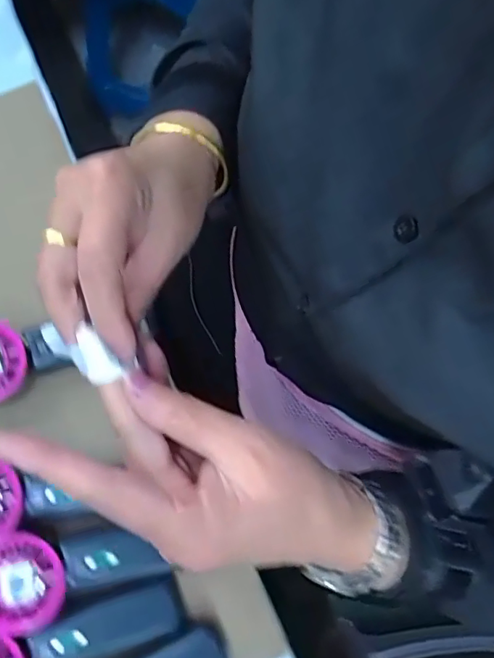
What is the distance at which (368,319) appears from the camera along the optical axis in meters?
0.264

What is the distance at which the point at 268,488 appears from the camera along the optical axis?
234 millimetres

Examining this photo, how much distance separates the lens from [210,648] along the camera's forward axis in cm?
35.3

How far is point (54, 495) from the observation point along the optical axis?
343mm

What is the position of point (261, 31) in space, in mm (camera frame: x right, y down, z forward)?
(3, -150, 262)

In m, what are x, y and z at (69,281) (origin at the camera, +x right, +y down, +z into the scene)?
(-0.091, -0.024, 0.246)

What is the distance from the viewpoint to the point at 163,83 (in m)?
0.329

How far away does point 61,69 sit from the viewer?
3.791ft

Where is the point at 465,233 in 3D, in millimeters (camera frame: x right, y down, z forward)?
(78, -37, 214)

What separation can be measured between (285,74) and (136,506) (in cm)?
20.9

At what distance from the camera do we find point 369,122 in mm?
227

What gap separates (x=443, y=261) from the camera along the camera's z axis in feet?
0.751

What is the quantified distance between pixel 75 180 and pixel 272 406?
265 mm

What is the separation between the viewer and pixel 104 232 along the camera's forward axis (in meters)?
0.230
